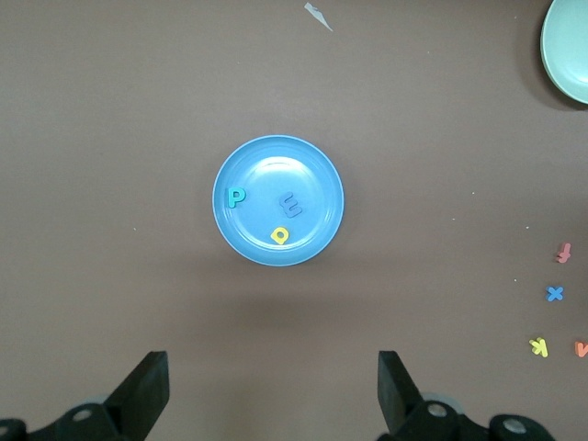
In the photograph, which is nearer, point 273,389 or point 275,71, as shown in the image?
point 275,71

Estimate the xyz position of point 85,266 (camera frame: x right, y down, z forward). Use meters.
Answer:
(-0.340, 0.068, 0.569)

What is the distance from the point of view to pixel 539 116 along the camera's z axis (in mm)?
545

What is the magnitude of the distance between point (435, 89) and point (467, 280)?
307 millimetres

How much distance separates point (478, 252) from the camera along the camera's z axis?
574 millimetres

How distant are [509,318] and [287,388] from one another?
0.391m

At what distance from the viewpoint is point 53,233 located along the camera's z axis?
0.561 meters

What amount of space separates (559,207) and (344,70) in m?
0.406

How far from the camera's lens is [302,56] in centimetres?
52.9

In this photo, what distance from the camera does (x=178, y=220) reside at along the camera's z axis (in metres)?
0.560

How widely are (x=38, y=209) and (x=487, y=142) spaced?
711 millimetres

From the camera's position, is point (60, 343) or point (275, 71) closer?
point (275, 71)

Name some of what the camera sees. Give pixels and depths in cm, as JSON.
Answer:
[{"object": "pale green plate", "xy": [569, 50], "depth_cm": 52.4}]

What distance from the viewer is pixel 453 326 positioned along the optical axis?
0.590m

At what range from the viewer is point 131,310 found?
0.580 meters

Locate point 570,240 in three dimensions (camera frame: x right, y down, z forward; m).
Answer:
(0.443, 0.025, 0.572)

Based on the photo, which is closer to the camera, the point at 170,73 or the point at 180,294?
the point at 170,73

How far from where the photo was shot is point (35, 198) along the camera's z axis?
1.814 ft
